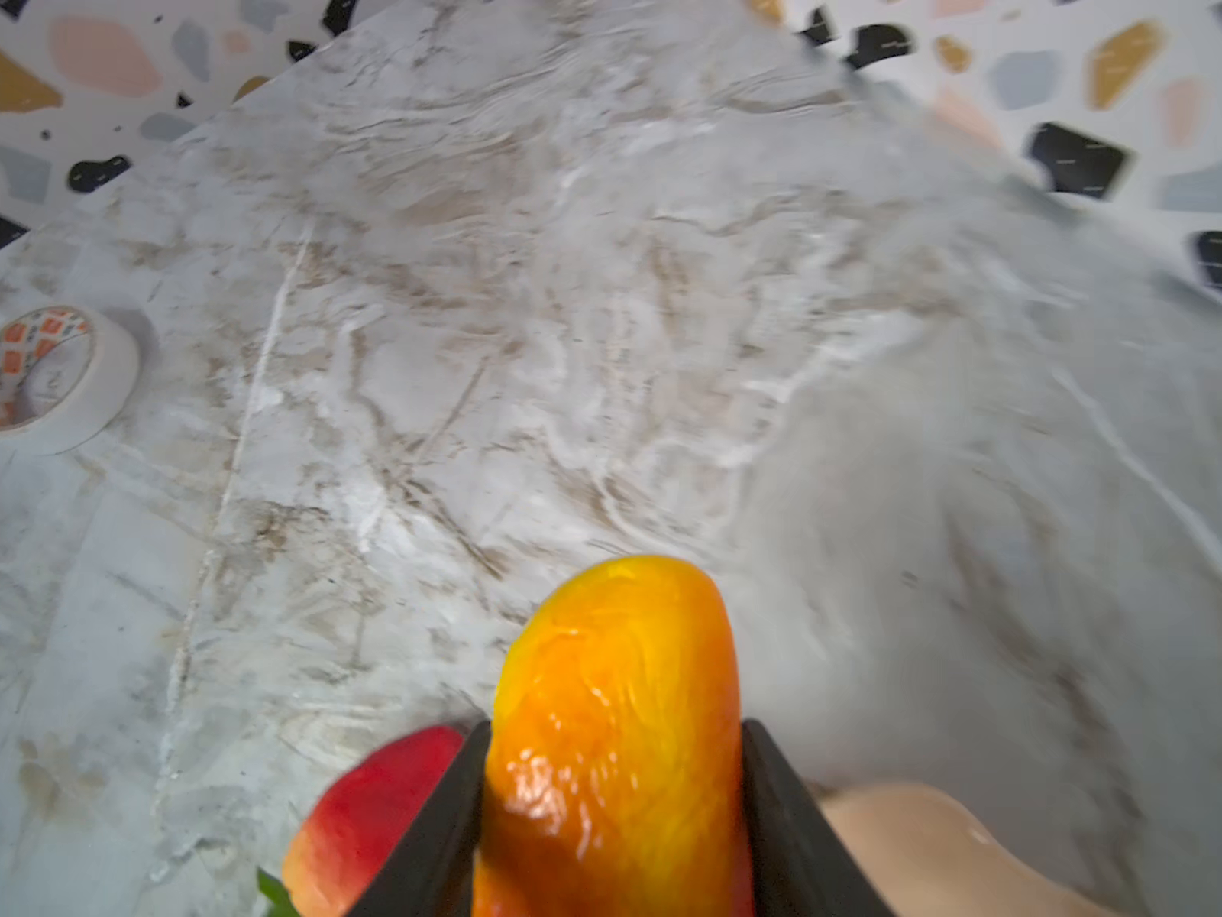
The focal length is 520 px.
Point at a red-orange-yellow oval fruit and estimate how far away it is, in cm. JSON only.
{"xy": [612, 788], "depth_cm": 7.2}
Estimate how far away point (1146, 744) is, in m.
0.218
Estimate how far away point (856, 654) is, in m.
0.240
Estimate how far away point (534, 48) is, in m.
0.403
